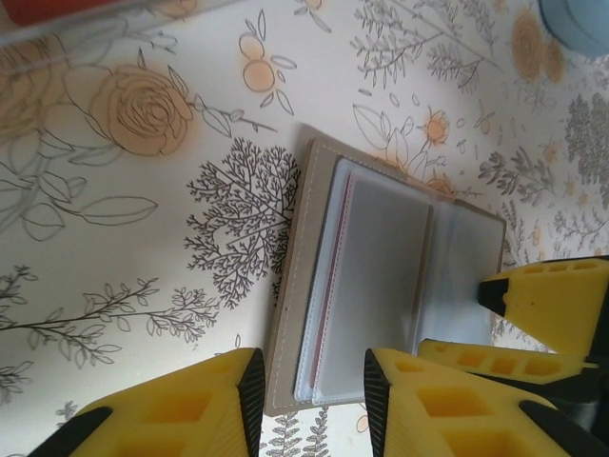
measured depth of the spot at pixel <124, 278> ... 11 centimetres
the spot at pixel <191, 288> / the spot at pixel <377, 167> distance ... 9 centimetres
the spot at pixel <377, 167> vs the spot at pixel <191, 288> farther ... The spot at pixel <377, 167>
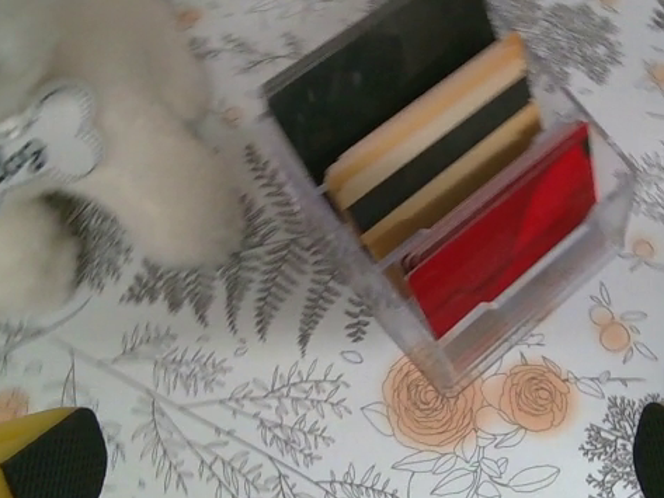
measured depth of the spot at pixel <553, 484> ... 21 centimetres
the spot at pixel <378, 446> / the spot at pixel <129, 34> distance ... 18 centimetres
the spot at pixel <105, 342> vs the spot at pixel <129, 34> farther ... The spot at pixel <105, 342>
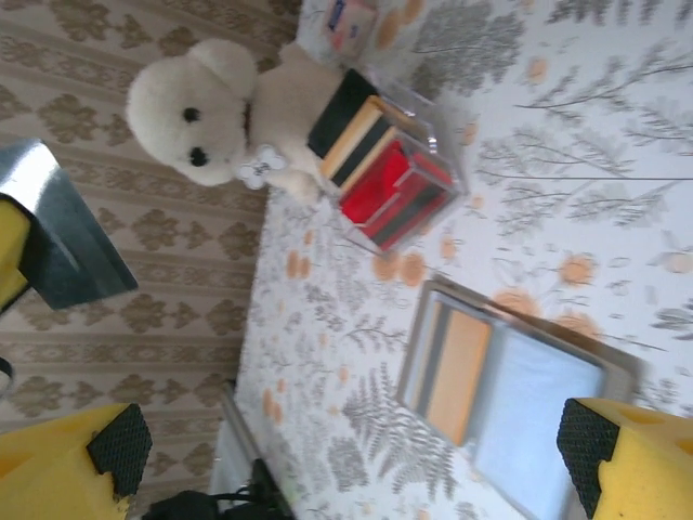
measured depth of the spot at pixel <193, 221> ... 70 centimetres
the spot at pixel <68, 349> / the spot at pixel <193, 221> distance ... 27 centimetres
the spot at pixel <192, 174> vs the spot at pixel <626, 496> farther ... The spot at pixel <192, 174>
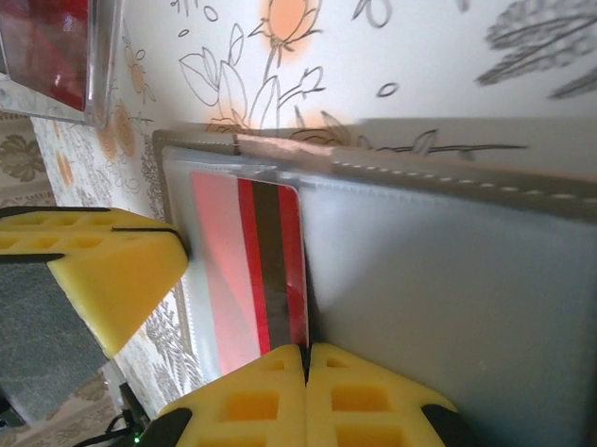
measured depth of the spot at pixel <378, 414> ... 6 centimetres
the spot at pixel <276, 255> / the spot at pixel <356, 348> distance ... 3 centimetres
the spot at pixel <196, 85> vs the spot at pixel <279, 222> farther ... The spot at pixel <196, 85>
